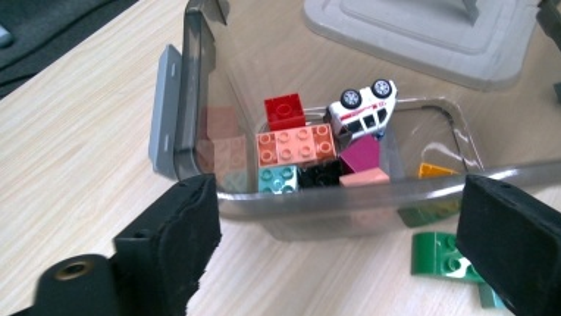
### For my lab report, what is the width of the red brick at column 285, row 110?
0.032 meters.

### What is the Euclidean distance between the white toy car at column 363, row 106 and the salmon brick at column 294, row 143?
0.064 meters.

